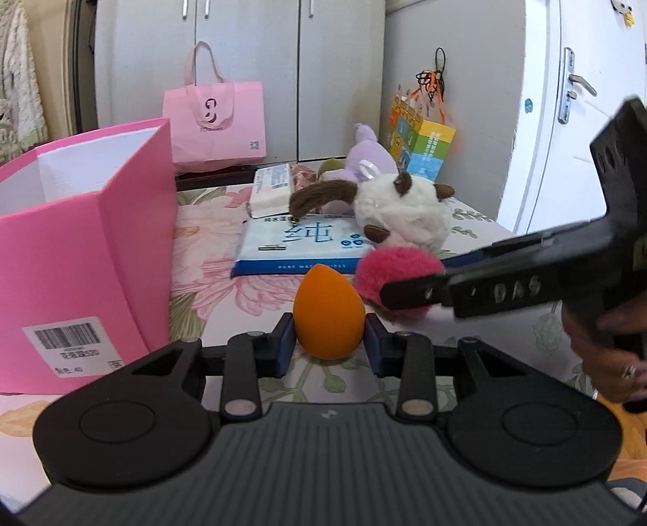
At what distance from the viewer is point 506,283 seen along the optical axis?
10.2cm

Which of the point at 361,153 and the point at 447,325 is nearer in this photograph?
the point at 447,325

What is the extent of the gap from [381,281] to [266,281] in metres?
0.087

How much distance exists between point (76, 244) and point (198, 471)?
0.095m

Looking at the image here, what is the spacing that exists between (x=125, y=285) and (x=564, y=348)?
10.98 inches

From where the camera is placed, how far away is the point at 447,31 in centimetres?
68.2

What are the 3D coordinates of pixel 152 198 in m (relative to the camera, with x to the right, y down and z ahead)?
(-0.117, -0.034, 0.178)

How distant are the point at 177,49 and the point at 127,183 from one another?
36.61 inches

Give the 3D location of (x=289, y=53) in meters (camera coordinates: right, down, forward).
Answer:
(-0.128, -0.668, 0.869)

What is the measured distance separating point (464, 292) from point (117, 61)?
1.087m

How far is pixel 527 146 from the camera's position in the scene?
0.590 metres

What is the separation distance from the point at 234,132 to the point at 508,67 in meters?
0.767

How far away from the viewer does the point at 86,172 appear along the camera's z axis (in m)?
0.283

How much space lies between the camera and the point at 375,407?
0.203 ft

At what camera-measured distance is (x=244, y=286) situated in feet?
0.728

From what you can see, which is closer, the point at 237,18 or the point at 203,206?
the point at 203,206

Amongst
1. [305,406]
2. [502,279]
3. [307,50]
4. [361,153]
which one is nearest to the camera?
[305,406]

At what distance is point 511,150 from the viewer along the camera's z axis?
0.593 metres

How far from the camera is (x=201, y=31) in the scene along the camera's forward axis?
2.346 feet

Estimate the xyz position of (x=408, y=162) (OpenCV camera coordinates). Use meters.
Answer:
(0.231, -0.248, 0.813)

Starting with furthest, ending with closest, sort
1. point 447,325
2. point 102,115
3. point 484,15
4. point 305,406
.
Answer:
point 102,115 > point 484,15 > point 447,325 > point 305,406

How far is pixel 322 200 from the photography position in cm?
25.9
